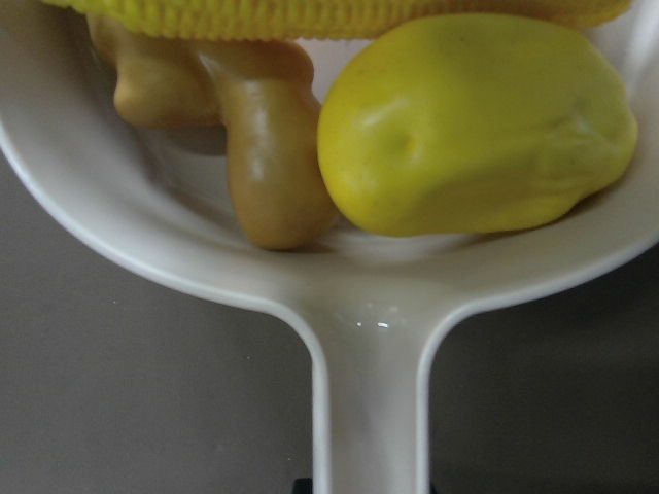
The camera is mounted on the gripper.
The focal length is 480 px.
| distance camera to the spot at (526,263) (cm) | 13.9 |
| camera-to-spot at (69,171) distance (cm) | 14.4 |
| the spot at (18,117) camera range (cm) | 13.9 |
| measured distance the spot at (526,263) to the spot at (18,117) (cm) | 15.4 |
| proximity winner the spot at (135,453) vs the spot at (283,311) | spot at (283,311) |
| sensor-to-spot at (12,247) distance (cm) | 19.2 |
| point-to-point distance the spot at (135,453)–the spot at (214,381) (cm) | 4.9 |
